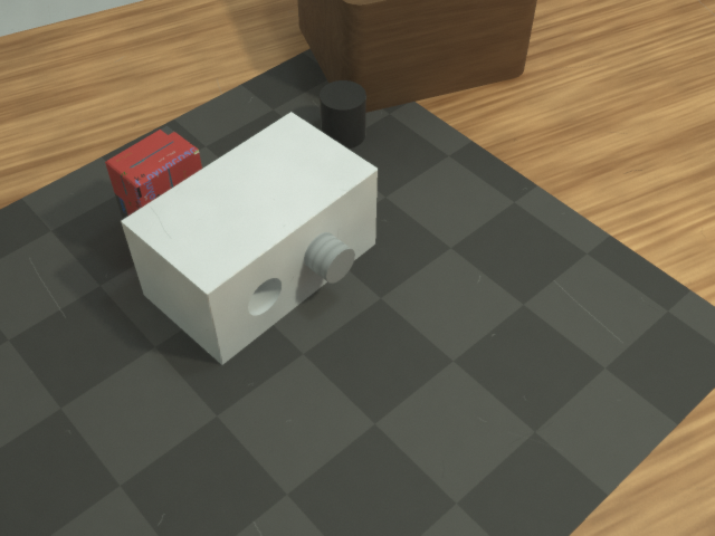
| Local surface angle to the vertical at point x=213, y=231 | 90° |
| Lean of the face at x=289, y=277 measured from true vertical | 0° |
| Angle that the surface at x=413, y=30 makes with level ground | 90° |
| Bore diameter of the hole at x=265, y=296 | 2.2 centimeters |
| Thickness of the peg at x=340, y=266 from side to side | 2.0 centimeters |
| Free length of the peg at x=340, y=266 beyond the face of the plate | 1.6 centimeters |
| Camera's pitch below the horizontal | 50° |
